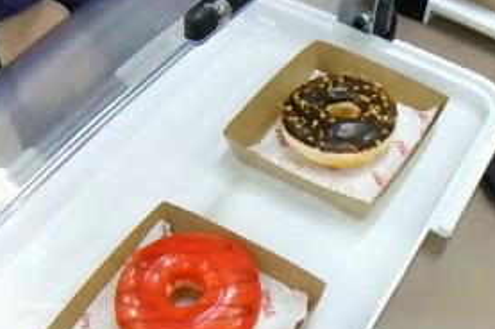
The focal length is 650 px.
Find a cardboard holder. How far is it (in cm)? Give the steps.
Position in the image: (322, 56)
Edges: (260, 88), (412, 161)
Apparent size = √((412 − 260)² + (161 − 88)²) = 169 px
Physical size ≈ 13.3 cm
Distance = focal length × physical size / apparent size = 650 × 13.3 / 169 = 51.2 cm
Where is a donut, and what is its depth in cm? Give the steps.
Position in the image: (186, 294)
Edges: (115, 301), (260, 301)
Apparent size = 260 − 115 = 145 px
Physical size ≈ 9.0 cm
Distance = focal length × physical size / apparent size = 650 × 9.0 / 145 = 40.3 cm
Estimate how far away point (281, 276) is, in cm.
42.6
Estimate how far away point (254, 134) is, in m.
0.497
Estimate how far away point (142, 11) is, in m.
0.302
